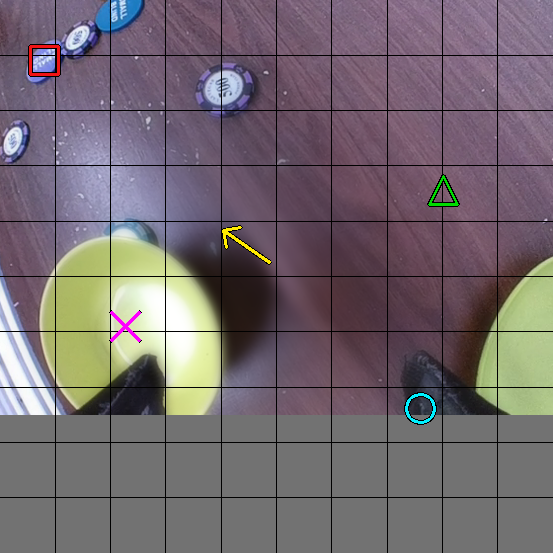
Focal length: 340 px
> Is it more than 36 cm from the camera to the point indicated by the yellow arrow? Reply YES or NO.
NO
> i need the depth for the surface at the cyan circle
7.9 cm
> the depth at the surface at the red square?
24.2 cm
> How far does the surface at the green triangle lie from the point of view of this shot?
19.9 cm
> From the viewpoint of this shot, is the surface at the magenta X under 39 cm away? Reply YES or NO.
YES
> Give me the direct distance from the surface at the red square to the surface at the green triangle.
35.4 cm
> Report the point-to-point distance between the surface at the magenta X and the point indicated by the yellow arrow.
9.2 cm
